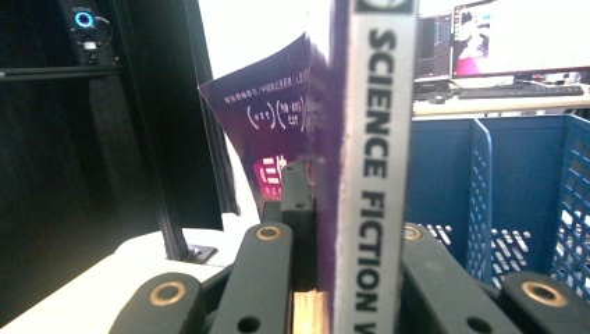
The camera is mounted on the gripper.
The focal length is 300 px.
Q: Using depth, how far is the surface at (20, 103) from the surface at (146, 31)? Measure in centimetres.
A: 58.3 cm
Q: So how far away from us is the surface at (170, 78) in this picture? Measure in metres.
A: 1.427 m
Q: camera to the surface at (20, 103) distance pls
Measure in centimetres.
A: 109.0 cm
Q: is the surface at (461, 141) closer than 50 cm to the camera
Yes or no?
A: yes
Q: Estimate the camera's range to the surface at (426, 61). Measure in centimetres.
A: 164.1 cm
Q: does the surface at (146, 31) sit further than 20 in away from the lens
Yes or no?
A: yes
